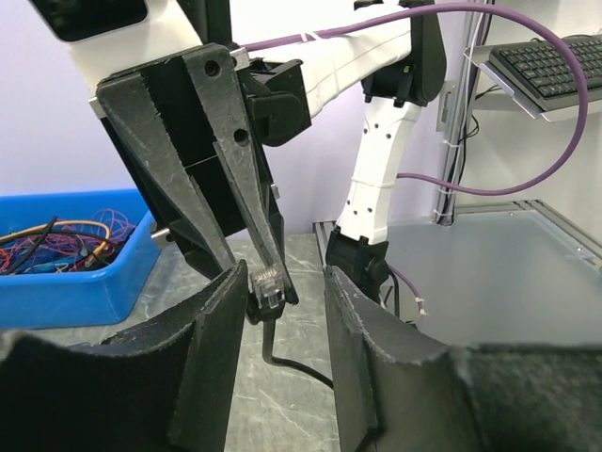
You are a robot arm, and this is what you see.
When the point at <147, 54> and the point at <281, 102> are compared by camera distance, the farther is the point at <281, 102>.
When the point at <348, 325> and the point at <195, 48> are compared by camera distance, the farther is the point at <195, 48>.
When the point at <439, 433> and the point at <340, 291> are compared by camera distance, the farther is the point at <340, 291>.
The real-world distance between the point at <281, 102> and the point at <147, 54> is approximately 5.2 in.
